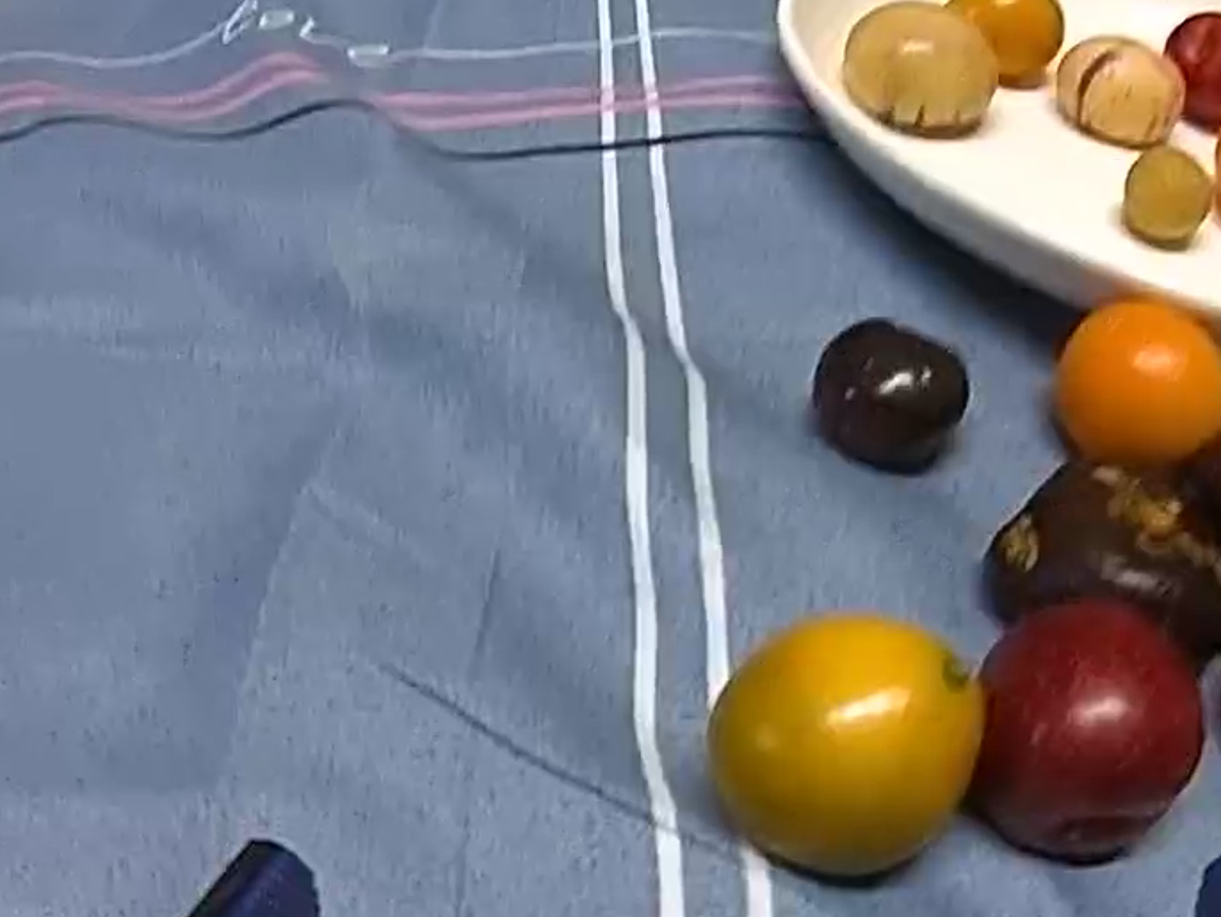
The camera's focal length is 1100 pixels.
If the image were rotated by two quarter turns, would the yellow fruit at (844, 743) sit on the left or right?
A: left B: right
A

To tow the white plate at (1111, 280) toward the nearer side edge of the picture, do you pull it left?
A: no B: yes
A

